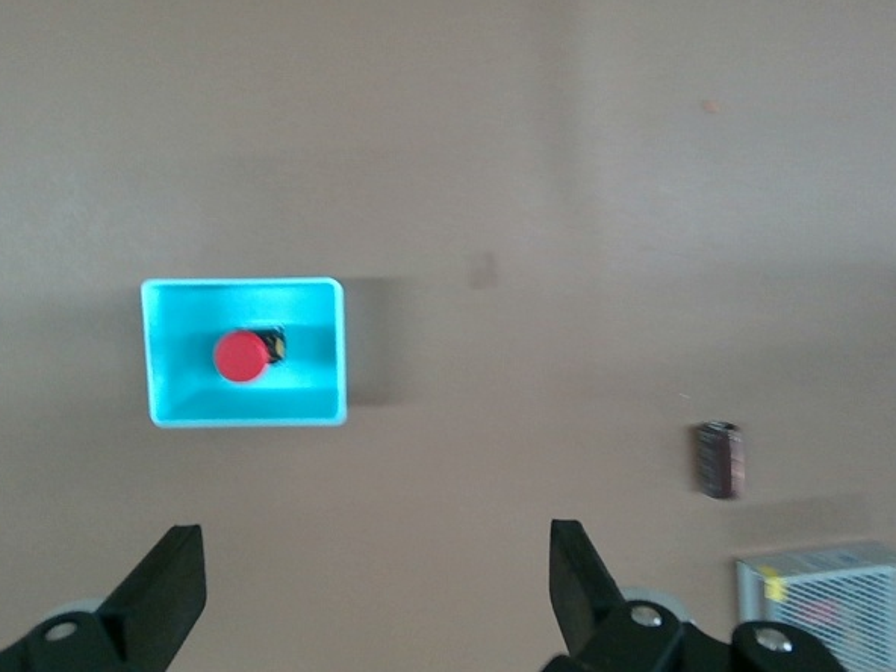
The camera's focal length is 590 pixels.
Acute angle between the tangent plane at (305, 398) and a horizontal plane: 82°
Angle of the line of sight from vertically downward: 10°
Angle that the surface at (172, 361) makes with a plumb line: 5°
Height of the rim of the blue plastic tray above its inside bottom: 6.8 centimeters
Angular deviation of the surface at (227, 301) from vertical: 89°
